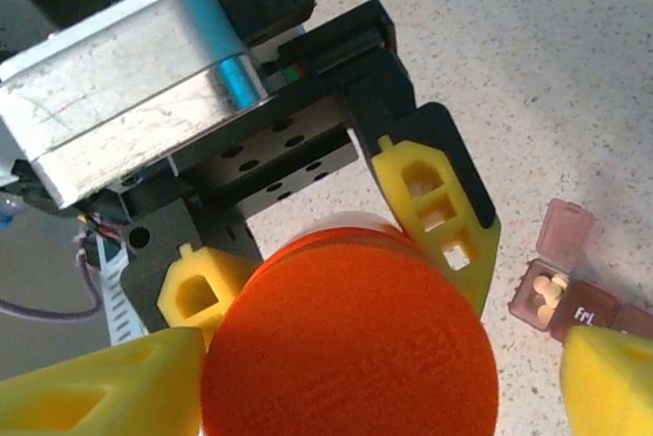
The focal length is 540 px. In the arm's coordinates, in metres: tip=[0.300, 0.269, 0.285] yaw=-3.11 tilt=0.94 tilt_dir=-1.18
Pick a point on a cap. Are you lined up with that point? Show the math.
Cap: pixel (348, 369)
Spot straight below the gripper: (385, 354)
Offset right in the picture ≈ -0.003 m
Offset up in the picture ≈ -0.002 m
Picture right, in the arm's axes = (cos(yaw), sin(yaw)) = (cos(-3.11), sin(-3.11)) = (-1.000, -0.032)
Picture up, in the arm's axes = (-sin(yaw), cos(yaw)) = (0.032, -1.000)
Move = offset right × picture right + offset up × picture up = -0.003 × (-1.000, -0.032) + (-0.002) × (0.032, -1.000) = (0.003, 0.002) m
New position = tip + move = (0.300, 0.269) + (0.003, 0.002) = (0.303, 0.271) m
Distance to move = √(0.003² + 0.002²) = 0.004 m
Lined up (within 0.02 m)? 0.004 < 0.02, so yes
